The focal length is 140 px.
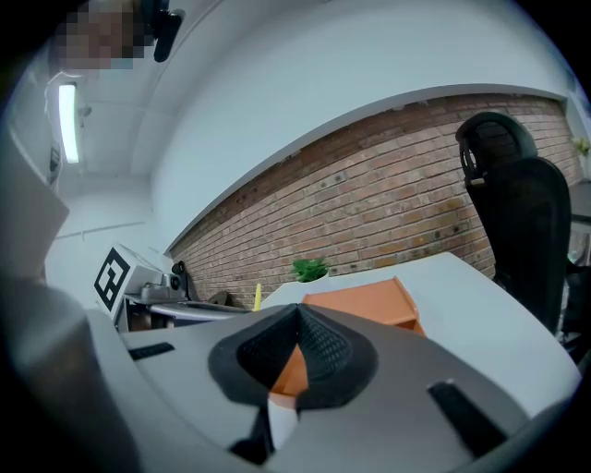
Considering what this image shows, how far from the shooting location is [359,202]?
65.7cm

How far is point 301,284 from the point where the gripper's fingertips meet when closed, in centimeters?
34.9

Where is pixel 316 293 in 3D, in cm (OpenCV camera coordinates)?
(5.9, 17.9, 41.3)

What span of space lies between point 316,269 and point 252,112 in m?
0.98

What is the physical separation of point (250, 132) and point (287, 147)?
0.30m

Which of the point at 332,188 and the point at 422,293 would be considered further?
the point at 332,188

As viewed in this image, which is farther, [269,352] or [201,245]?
[201,245]

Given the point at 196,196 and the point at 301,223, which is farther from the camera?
the point at 196,196

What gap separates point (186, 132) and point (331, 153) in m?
1.61

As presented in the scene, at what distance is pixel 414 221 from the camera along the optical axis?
21.68 inches

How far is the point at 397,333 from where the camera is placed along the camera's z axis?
0.177 feet

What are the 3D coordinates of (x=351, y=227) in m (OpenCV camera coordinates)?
(0.280, -0.042, 0.695)

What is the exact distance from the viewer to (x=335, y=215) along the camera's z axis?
2.370 ft

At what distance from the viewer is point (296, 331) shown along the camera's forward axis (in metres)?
0.10

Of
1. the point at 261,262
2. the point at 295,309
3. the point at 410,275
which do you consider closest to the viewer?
the point at 295,309

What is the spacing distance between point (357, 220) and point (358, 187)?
16.8 centimetres

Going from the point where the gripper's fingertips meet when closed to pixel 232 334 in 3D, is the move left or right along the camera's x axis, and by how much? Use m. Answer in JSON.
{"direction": "left", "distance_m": 0.025}

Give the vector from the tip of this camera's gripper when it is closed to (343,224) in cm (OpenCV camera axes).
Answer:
(24.7, -11.5, 60.5)

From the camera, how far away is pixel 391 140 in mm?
528

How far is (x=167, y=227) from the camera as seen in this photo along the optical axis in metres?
1.66

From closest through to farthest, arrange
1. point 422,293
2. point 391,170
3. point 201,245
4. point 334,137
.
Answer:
point 422,293 → point 391,170 → point 334,137 → point 201,245

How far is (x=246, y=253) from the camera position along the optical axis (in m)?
1.08

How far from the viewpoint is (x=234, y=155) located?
80.4 centimetres

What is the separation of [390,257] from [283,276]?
0.68 meters

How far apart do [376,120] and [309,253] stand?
2.693ft

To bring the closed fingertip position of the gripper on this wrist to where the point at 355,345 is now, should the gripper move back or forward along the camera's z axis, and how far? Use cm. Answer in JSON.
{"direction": "back", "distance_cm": 5.6}

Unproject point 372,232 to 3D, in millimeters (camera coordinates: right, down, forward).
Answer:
(377, -17, 650)
